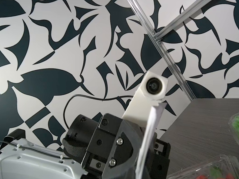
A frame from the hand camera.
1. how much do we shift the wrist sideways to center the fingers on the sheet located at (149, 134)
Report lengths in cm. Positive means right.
0.5
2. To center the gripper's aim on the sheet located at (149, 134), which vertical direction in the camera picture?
up
